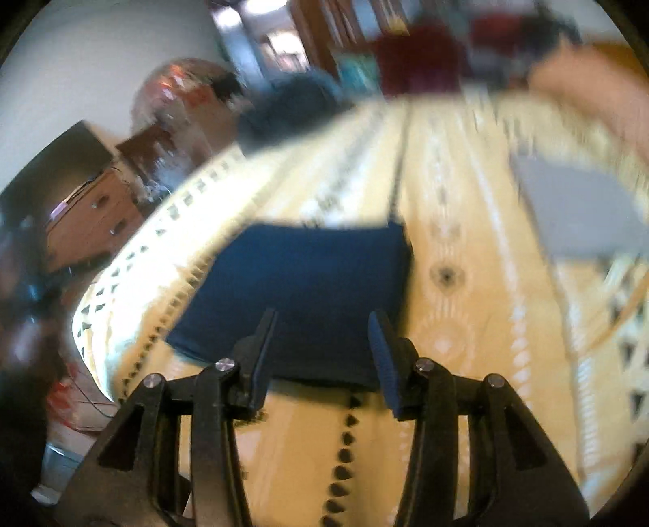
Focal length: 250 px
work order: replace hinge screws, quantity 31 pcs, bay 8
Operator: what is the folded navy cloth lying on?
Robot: a yellow patterned bedspread
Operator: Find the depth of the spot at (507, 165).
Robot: About 40.7 cm
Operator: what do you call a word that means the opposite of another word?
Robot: an antonym
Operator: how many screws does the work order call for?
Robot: 31 pcs
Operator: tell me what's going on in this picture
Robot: a black two-jawed gripper is reaching toward a folded dark blue cloth on a bed with a yellow patterned cover in a cluttered room.
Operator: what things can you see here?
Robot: a folded dark blue cloth, a grey cloth, a yellow patterned bedspread, a wooden drawer unit and two black gripper jaws.
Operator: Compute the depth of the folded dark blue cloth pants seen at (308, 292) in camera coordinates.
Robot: About 28.5 cm
